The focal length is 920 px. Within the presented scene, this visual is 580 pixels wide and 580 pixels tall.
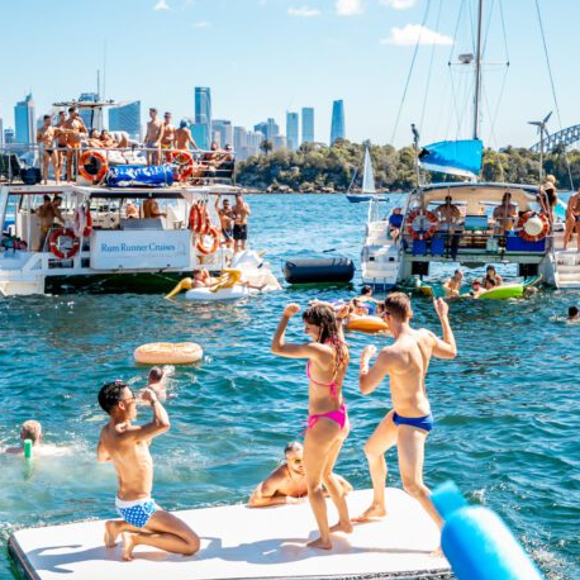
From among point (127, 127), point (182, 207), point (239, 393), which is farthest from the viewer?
point (127, 127)

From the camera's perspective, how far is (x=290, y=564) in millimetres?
7539

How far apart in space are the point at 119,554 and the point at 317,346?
2429mm

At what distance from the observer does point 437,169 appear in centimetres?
2625

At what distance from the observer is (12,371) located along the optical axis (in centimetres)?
1602

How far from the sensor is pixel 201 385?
49.0 feet

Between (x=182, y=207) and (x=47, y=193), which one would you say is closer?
(x=47, y=193)

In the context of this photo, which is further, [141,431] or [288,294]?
[288,294]

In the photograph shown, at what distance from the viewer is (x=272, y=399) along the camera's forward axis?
1427 cm

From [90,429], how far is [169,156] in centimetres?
1481

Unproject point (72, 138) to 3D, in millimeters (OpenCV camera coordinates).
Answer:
(-5837, -4067, 24682)

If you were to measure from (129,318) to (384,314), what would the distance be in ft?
46.1

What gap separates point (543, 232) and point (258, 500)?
57.0ft

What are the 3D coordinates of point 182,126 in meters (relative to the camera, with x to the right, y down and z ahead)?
(-3.08, -4.72, 26.47)

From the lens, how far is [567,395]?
1441cm

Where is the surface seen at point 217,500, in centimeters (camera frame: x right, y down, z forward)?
(-77, 221, 966)

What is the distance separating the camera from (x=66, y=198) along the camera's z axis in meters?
27.9

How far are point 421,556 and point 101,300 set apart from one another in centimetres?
1701

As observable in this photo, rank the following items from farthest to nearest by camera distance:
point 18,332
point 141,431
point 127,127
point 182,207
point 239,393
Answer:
point 127,127 → point 182,207 → point 18,332 → point 239,393 → point 141,431

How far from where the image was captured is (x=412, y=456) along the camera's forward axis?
24.7ft

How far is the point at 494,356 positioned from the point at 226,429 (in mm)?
6819

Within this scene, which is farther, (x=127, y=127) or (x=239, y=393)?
(x=127, y=127)

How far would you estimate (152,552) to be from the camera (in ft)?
25.1
